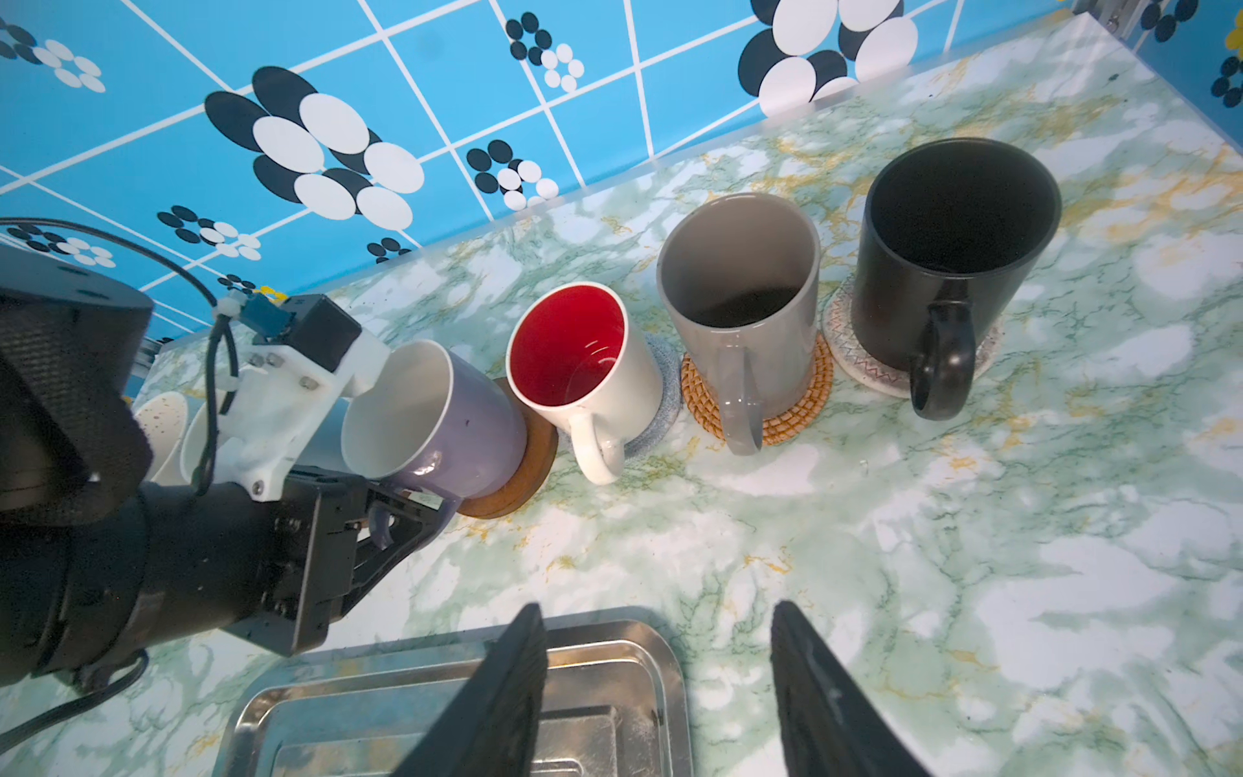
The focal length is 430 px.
Question: Does a 20cm opening suffice to grasp the black cup at (964, 203) across its width?
Answer: Yes

Question: I'd like the distance from the camera to the red-inside cup at (571, 333). (Unit: cm) Answer in a sentence.
Answer: The red-inside cup at (571, 333) sits about 32cm away.

Question: Quick one: depth of the black cup at (964, 203)? (Unit: cm) Tell me briefly.
Answer: About 24cm.

